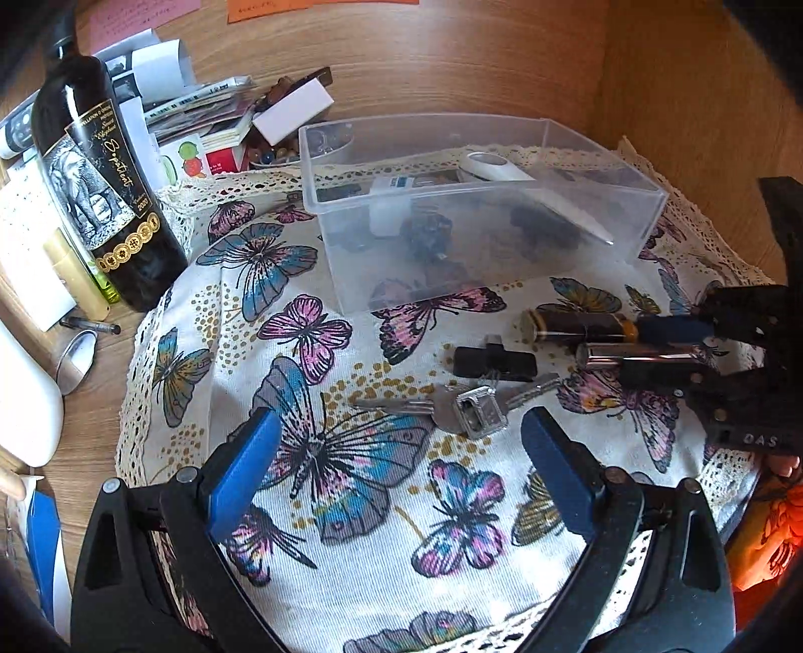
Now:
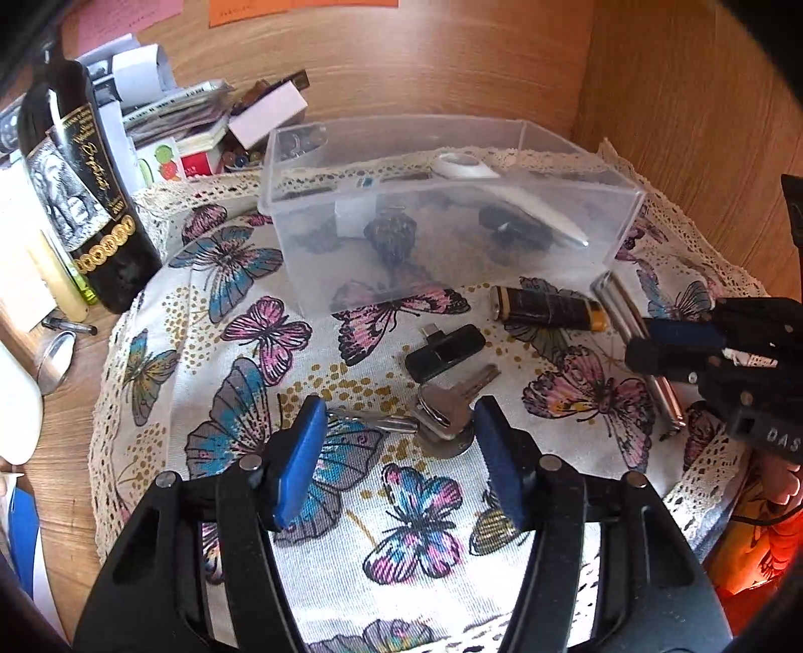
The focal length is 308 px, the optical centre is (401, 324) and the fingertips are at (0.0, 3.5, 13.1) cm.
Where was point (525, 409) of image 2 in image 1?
[560, 405]
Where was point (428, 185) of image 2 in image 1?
[466, 189]
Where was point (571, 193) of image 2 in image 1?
[597, 194]
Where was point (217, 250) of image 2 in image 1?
[247, 247]
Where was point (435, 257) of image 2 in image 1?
[468, 255]
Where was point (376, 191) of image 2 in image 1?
[412, 191]
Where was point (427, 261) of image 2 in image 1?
[461, 260]
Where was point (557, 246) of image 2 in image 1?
[585, 246]
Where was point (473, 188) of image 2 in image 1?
[505, 190]
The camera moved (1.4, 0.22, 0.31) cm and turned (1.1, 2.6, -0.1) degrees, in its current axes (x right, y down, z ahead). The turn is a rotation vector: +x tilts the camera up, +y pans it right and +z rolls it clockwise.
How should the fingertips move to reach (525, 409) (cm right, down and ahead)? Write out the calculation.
Same point in image 1: (560, 405)
Lens distortion: too large to triangulate
Depth ≈ 13.7 cm
Right of the camera ≈ 6.0 cm
Down from the camera ≈ 4.1 cm
From the fingertips = (right, down, depth) - fingertips = (6.0, 4.1, 13.7) - (0.0, 3.5, 13.1) = (6.0, 0.6, 0.6) cm
If I closed now, would that point be between the fingertips? no
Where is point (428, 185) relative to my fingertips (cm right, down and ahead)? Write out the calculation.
Same point in image 1: (466, 189)
Lens distortion: too large to triangulate
Depth ≈ 12.2 cm
Right of the camera ≈ 1.1 cm
Down from the camera ≈ -5.9 cm
From the fingertips = (right, down, depth) - fingertips = (1.1, -5.9, 12.2) - (0.0, 3.5, 13.1) = (1.1, -9.4, -0.9) cm
If I closed now, would that point be between the fingertips? no
